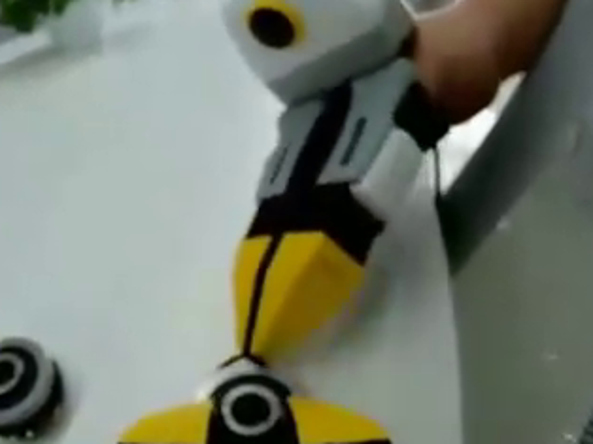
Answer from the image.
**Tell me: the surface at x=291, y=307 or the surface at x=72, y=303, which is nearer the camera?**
the surface at x=291, y=307

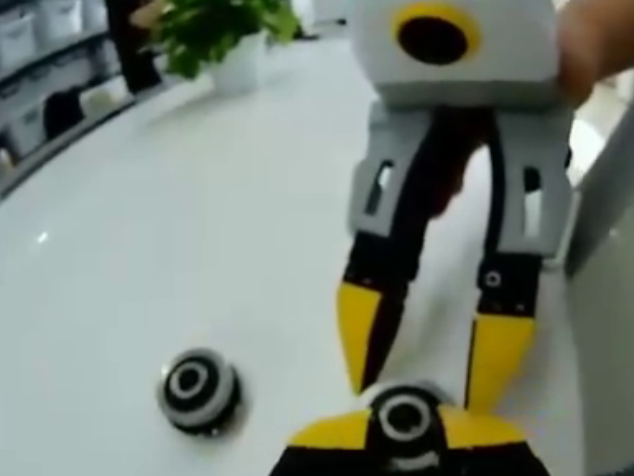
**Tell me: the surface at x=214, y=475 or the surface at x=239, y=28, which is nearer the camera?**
the surface at x=214, y=475

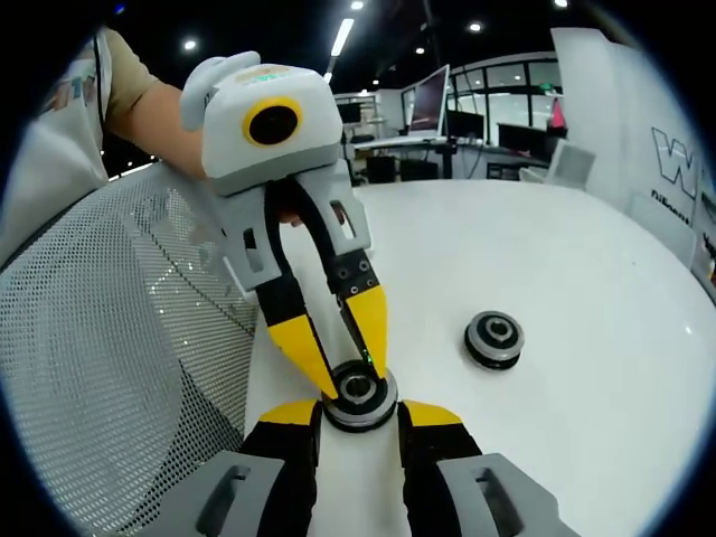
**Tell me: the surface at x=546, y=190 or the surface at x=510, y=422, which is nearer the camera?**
the surface at x=510, y=422

